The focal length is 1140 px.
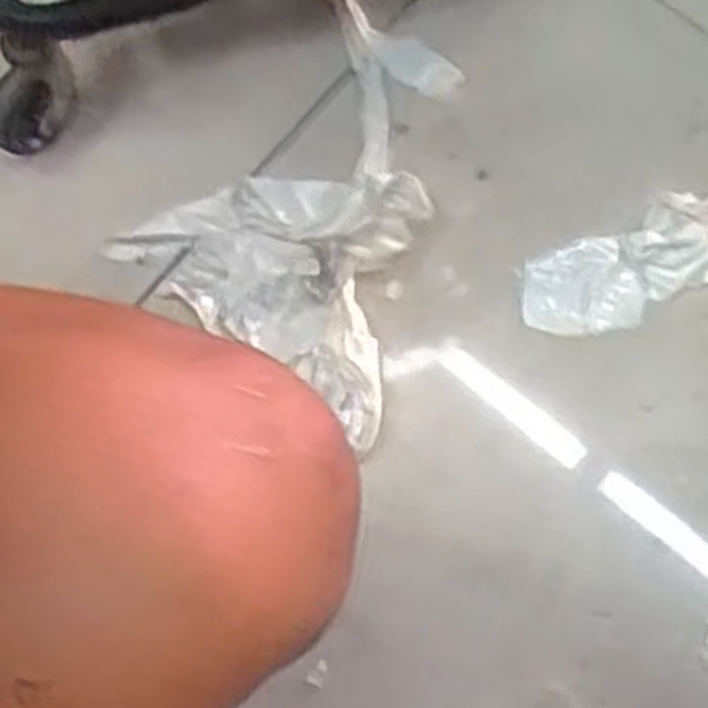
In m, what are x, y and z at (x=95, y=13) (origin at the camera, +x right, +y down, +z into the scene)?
(-0.137, -0.184, 0.639)

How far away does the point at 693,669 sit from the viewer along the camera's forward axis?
612mm

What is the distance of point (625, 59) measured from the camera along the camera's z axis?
0.71 metres

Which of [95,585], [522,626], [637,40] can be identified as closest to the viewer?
[95,585]

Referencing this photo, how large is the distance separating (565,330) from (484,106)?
15.5cm

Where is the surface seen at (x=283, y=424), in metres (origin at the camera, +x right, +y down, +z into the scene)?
(-0.018, 0.018, 0.299)

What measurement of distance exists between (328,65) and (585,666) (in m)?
0.40

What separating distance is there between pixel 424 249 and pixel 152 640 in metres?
0.45

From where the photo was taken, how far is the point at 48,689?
0.27m

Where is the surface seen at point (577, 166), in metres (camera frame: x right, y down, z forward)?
(0.140, -0.117, 0.698)

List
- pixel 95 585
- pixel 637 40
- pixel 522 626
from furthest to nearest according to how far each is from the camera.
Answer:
pixel 637 40 > pixel 522 626 > pixel 95 585

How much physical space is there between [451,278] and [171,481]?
43.4cm

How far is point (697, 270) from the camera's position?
2.171 feet

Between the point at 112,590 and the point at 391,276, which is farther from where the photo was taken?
the point at 391,276

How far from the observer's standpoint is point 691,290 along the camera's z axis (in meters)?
0.66

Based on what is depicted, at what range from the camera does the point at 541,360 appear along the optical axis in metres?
0.67

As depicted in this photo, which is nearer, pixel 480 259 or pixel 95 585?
pixel 95 585

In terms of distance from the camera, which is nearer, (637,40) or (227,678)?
(227,678)

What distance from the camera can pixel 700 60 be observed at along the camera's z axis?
2.310 ft

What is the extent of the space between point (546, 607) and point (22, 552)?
0.42 metres

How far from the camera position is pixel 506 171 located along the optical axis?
707 mm

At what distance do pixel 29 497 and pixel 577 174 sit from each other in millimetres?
499

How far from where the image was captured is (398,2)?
2.479 ft
